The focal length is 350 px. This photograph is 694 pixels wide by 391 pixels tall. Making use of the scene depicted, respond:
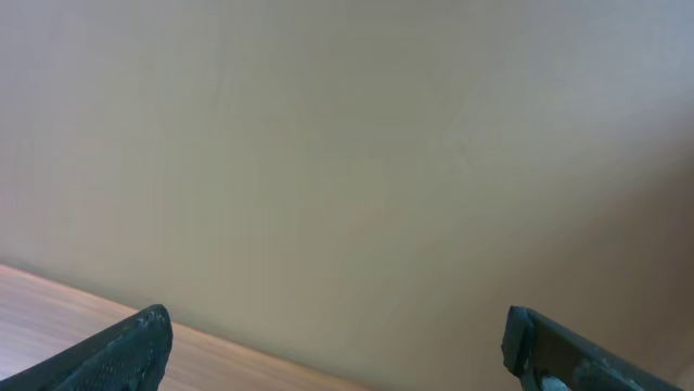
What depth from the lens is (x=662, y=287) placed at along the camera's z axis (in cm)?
47.7

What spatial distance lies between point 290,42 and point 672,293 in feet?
2.012

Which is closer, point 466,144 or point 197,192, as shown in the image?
point 466,144

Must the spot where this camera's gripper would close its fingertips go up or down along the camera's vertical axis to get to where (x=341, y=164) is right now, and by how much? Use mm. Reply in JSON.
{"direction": "up", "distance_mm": 76}

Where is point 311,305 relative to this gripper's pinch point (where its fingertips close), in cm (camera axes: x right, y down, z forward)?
(-5.2, 14.8, 48.4)

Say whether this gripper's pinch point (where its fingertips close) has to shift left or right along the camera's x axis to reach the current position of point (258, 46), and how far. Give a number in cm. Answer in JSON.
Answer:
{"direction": "left", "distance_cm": 10.7}

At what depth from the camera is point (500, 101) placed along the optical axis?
0.428 m

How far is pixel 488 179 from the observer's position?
46.2 centimetres

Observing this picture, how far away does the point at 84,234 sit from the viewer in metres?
0.596

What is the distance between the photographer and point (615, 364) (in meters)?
0.064

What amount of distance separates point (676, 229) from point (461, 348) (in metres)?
0.333

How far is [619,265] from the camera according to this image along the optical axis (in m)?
0.475

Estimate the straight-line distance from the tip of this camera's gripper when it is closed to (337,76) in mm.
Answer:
395

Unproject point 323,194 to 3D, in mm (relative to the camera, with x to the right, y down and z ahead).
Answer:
(-28, 1, 504)

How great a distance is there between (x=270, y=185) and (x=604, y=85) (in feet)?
1.439

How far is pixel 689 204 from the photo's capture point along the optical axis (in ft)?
1.438

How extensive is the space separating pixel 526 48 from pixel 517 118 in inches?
3.19

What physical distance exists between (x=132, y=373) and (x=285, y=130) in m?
0.420

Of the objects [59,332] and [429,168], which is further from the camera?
[59,332]

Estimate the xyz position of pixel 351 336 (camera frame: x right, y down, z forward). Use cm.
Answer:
(1.4, 23.7, 58.8)

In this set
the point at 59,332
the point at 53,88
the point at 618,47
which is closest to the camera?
the point at 618,47

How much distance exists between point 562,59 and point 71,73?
2.117 ft

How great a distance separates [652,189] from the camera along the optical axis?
17.22 inches

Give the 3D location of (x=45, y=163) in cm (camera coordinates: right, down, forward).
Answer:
(-47.7, -5.0, 55.6)

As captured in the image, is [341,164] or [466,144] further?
[341,164]

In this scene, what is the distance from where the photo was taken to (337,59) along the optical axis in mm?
437

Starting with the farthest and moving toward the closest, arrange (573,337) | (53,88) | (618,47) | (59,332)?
(59,332) → (53,88) → (618,47) → (573,337)
